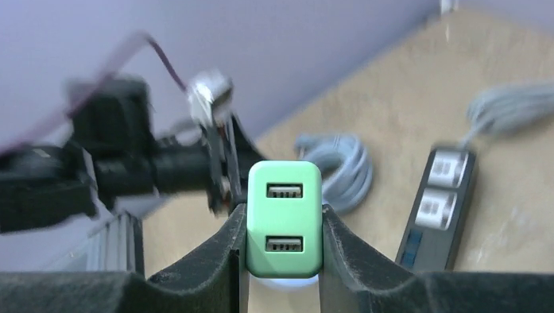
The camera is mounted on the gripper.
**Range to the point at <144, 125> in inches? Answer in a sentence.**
In this image, the depth of the point at <144, 125> is roughly 13.0 inches.

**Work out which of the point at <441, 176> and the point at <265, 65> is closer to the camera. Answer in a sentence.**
The point at <441, 176> and the point at <265, 65> differ in depth, and the closer of them is the point at <441, 176>.

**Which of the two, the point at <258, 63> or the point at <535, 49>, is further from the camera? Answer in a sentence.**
Depth comparison of the point at <258, 63> and the point at <535, 49>: the farther is the point at <258, 63>.

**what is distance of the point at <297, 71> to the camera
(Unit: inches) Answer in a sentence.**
The z-distance from the camera to the point at <297, 71> is 25.3 inches.

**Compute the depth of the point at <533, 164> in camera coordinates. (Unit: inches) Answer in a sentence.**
The camera sees the point at <533, 164> at a depth of 14.4 inches.

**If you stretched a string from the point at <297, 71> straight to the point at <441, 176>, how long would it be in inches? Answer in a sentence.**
The Euclidean distance from the point at <297, 71> to the point at <441, 176> measures 14.1 inches.

